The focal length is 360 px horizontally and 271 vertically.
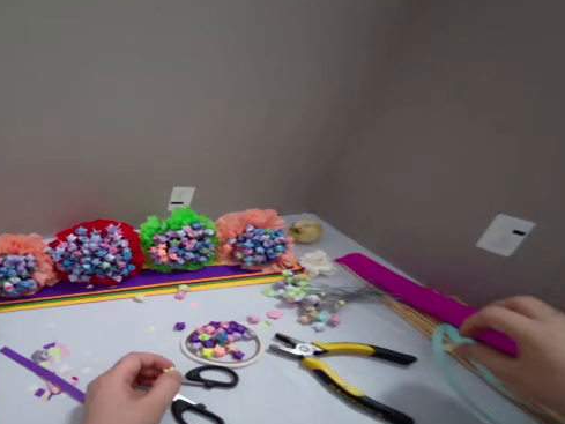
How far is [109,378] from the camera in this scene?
256mm

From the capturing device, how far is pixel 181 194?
612 millimetres

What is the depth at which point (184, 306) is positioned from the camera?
44.7cm

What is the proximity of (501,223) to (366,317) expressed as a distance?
0.713 feet

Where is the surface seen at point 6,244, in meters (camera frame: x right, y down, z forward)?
(-0.326, 0.044, 0.363)

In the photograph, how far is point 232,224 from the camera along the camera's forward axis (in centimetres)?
54.2

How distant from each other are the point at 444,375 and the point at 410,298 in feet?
0.514

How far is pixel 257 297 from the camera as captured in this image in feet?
1.645

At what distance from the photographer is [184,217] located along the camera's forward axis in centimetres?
50.3

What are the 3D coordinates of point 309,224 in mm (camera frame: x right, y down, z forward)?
(41, 30, 672)

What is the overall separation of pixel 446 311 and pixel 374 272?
111 mm

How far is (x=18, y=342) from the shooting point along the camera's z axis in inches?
12.60

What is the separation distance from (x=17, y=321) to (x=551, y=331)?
50.2 cm

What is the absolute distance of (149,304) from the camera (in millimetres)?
435

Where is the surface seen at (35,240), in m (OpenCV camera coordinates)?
(-0.307, 0.042, 0.394)

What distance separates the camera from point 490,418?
0.402m
